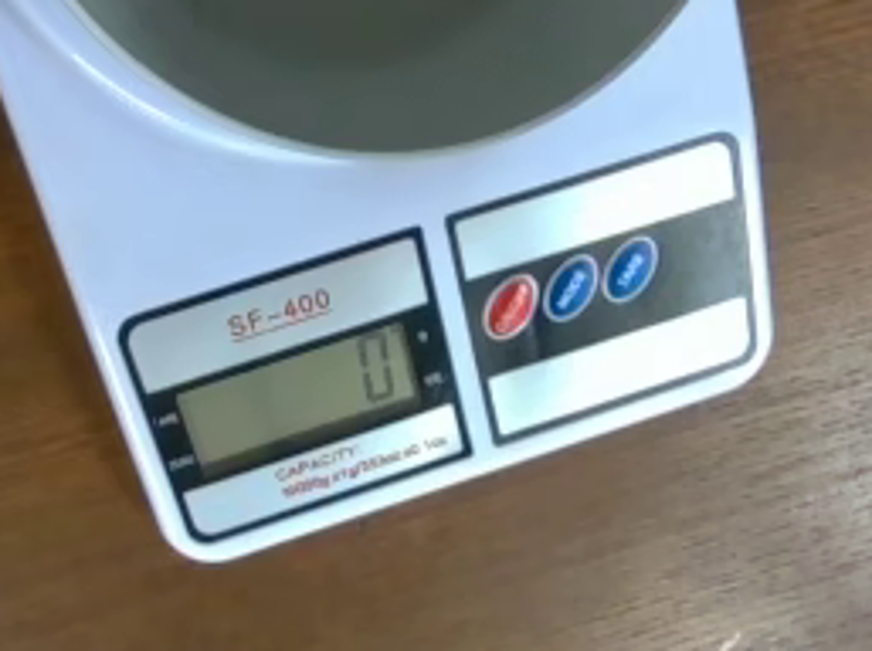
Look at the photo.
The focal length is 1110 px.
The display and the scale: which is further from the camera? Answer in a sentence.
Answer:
That's the display.
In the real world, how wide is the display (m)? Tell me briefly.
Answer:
Around 0.019 m across.
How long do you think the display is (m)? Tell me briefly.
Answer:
Around 0.050 m long.
